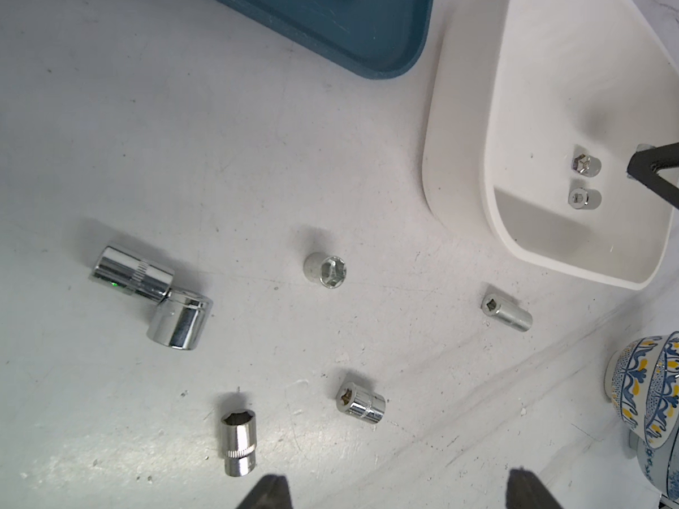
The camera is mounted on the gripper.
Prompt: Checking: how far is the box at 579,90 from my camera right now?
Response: 0.316 m

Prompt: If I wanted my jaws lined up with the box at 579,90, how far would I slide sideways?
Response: right by 0.163 m

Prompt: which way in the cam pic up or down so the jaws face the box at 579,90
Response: up

